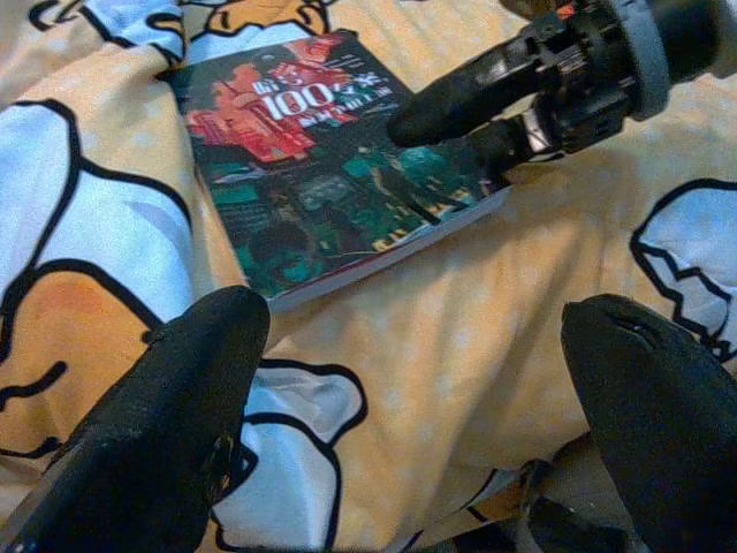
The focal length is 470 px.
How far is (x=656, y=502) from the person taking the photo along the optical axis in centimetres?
7.1

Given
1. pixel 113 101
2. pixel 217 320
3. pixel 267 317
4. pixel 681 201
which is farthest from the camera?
pixel 681 201

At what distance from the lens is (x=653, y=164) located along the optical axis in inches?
11.27

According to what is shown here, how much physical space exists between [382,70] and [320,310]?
0.549 ft

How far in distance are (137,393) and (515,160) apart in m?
0.23

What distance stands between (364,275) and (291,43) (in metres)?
0.18

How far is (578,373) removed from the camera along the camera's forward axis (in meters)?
0.10

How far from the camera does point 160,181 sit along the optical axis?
21.9 cm

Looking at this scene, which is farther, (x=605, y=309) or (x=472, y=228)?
(x=472, y=228)

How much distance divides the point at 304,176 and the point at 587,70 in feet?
0.46

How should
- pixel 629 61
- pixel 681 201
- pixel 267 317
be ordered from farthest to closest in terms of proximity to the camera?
1. pixel 681 201
2. pixel 629 61
3. pixel 267 317

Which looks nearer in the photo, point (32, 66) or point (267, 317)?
point (267, 317)

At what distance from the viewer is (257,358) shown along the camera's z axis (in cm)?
9.9

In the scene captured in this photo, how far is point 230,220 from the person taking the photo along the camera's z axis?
22.7 centimetres

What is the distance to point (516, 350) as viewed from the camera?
10.49 inches

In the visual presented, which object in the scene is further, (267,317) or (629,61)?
(629,61)

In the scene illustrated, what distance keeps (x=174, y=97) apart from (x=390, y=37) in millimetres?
154

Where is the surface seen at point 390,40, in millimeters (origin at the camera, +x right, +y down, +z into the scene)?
(12, -163, 321)

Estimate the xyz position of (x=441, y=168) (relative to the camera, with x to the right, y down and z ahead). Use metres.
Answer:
(0.036, -0.059, 0.251)

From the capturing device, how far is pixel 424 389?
0.25 meters

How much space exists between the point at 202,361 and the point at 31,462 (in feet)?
0.65

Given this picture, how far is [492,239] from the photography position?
0.859 feet

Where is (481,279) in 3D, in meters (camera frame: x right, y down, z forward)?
(0.059, 0.000, 0.258)
